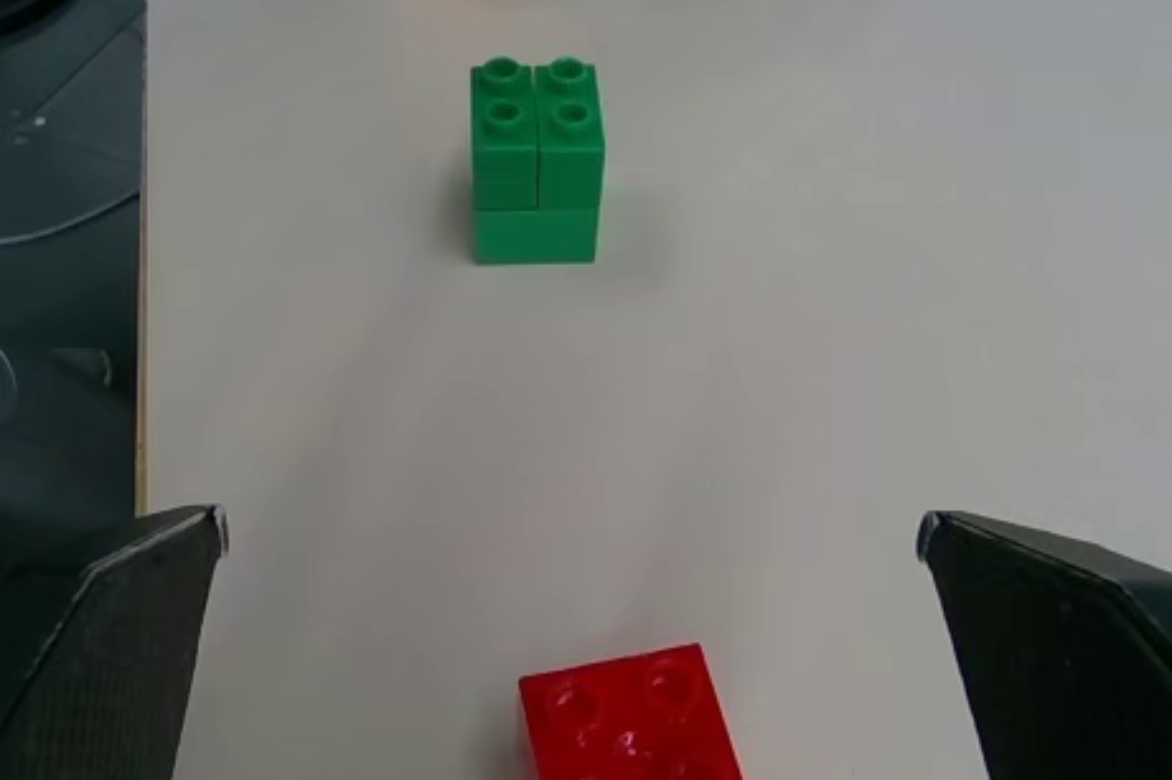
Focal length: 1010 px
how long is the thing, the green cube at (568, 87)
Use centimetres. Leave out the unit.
3.4

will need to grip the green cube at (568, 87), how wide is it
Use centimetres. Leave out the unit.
1.4

